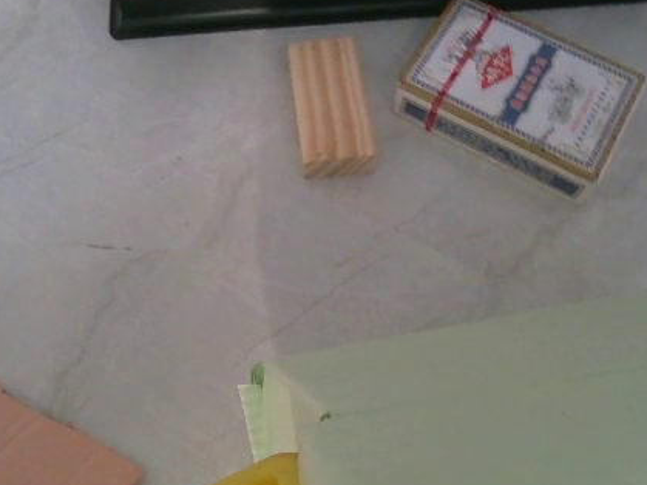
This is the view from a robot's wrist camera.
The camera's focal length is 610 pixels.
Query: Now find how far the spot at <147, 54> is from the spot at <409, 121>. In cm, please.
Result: 12.3 centimeters
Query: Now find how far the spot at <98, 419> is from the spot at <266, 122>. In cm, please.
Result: 13.8 centimeters
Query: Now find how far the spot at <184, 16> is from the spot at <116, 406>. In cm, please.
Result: 17.4 centimeters
